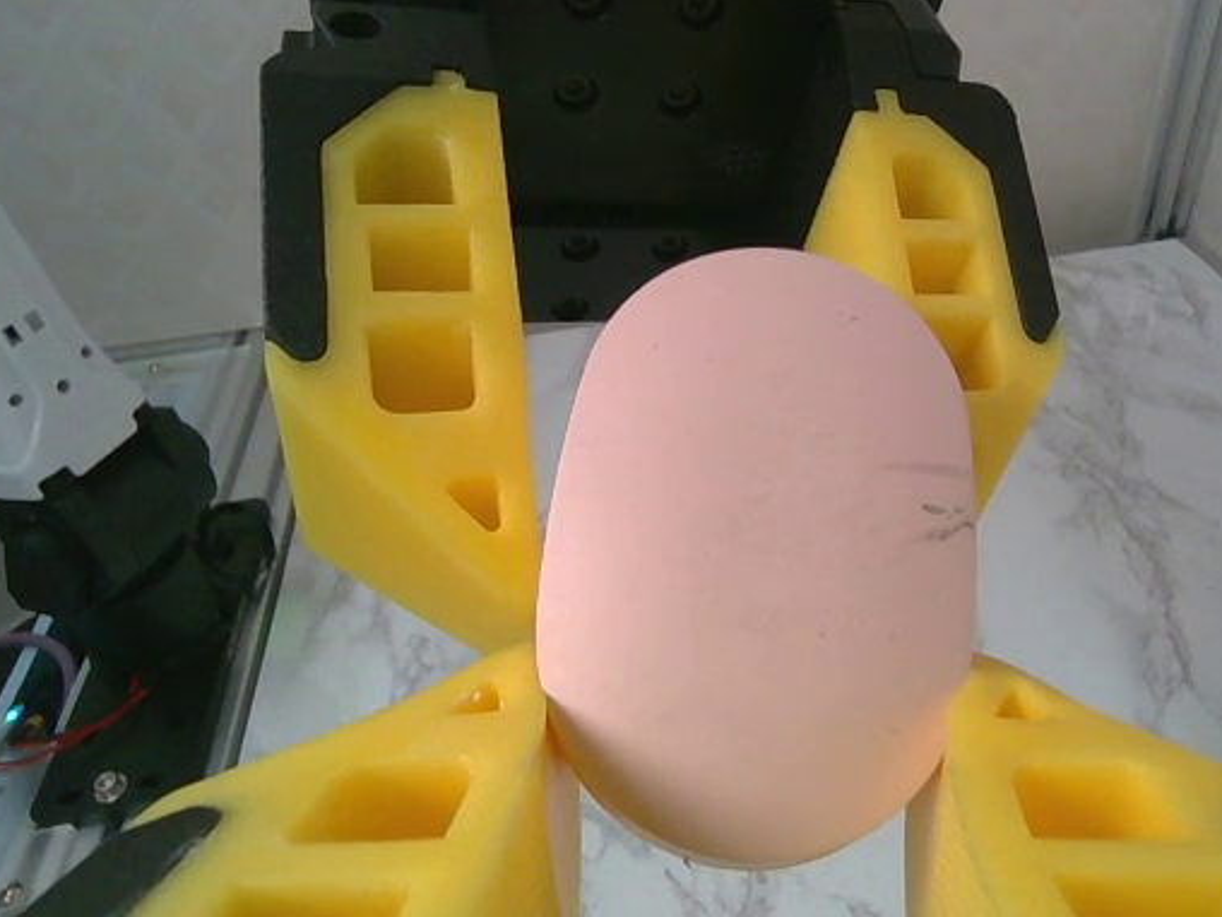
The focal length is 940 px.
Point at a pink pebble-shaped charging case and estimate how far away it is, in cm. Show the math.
Pixel: (756, 617)
Edge pixels: (741, 865), (779, 250)
Size in the image = sqrt((779 - 741)**2 + (865 - 250)**2) = 616 px
Real size ~ 5.7 cm
Depth = focal length * real size / size in the image = 940 * 5.7 / 616 = 8.7 cm
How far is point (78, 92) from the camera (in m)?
0.618
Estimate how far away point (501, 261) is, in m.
0.109
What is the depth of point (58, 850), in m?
0.415
